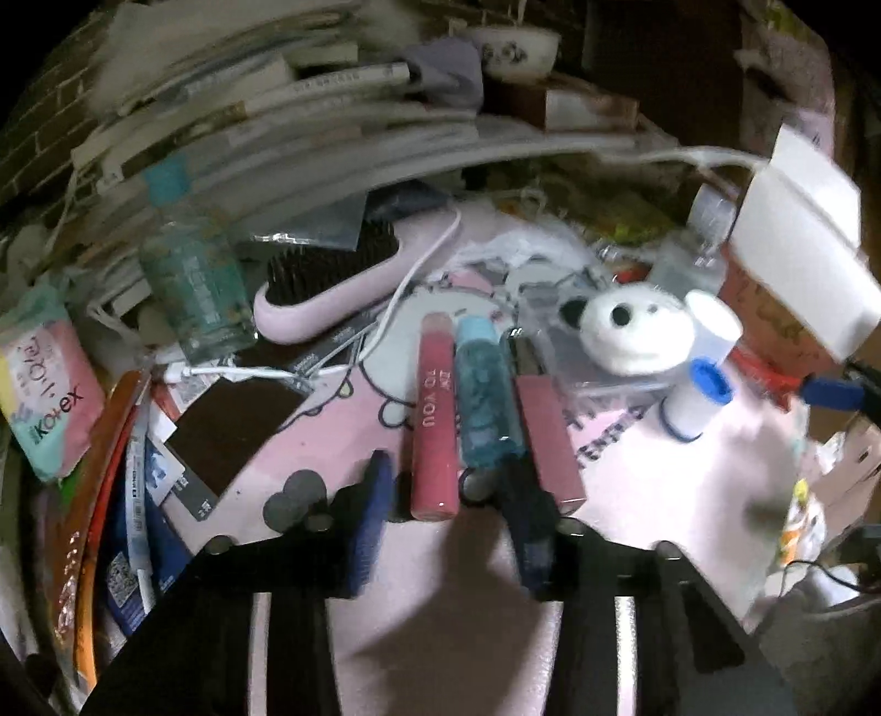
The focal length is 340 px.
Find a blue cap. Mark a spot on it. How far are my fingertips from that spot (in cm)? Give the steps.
Where the fingertips would meet: pixel (439, 464), depth: about 13.1 cm
Blue cap: pixel (472, 326), depth: about 15.9 cm
Ahead = object depth - fingertip depth = 15.9 - 13.1 = 2.8 cm
Right of the fingertips: about 1.6 cm
Down from the fingertips: about -5.8 cm
Straight-line distance = sqrt(ahead^2 + right^2 + down^2) = sqrt(2.8^2 + 1.6^2 + (-5.8)^2) = 6.6 cm
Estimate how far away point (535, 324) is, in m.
0.160
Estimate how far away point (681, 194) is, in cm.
30.9
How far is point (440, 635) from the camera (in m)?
0.088
